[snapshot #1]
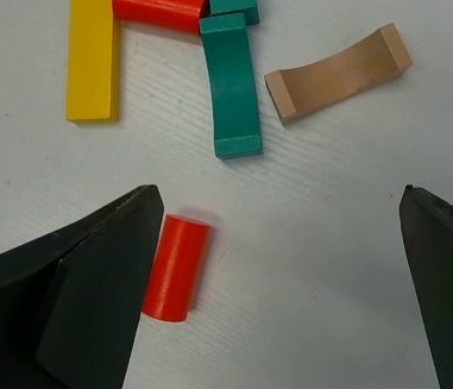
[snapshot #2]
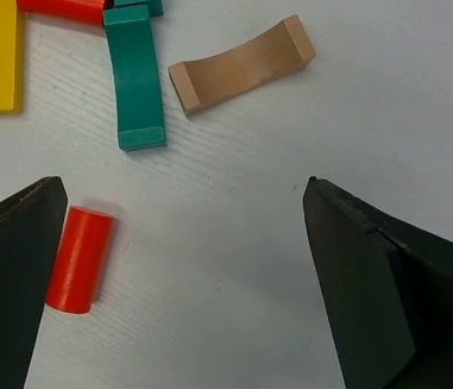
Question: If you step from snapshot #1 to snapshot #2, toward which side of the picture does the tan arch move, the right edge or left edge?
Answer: left edge

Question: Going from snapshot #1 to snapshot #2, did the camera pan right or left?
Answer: right

